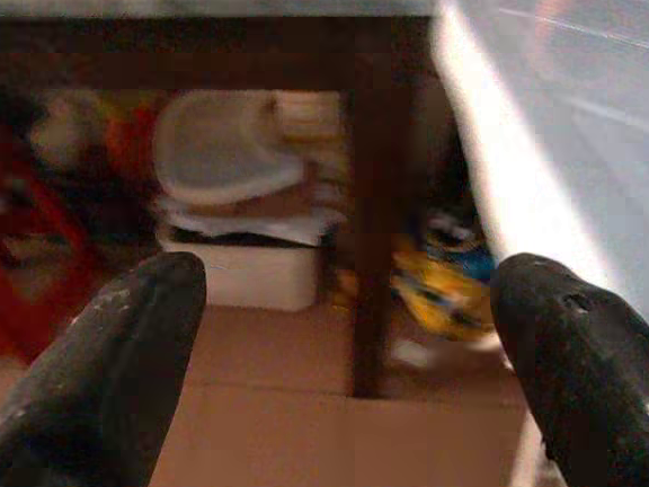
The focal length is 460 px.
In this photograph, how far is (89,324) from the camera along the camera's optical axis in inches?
2.62

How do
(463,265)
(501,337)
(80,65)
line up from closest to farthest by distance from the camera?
(501,337), (80,65), (463,265)

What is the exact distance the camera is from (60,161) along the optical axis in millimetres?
979

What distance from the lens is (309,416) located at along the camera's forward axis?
793 millimetres

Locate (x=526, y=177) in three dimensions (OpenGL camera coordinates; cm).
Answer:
(6.9, 2.2, -15.5)

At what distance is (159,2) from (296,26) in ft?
0.390

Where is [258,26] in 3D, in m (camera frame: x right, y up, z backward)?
(-0.057, 0.189, -0.400)

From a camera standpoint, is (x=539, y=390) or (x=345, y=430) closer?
(x=539, y=390)

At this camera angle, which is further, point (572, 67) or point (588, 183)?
point (572, 67)

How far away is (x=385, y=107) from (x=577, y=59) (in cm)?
20.8

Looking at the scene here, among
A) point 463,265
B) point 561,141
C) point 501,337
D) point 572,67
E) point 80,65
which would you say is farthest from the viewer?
point 463,265

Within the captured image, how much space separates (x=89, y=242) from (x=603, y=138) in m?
0.972

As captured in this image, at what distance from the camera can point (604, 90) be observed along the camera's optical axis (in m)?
0.215

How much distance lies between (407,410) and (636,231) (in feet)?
2.418

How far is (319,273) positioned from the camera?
2.890ft

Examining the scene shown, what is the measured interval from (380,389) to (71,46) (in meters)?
0.678

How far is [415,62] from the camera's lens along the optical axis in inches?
15.86

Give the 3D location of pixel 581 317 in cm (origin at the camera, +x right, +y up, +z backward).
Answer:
(3.9, -1.1, -7.0)

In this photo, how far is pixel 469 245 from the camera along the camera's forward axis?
78.4 cm

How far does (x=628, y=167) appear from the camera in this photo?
0.160m

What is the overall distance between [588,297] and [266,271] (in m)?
0.792

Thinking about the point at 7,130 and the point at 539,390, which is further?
the point at 7,130

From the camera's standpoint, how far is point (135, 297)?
72mm
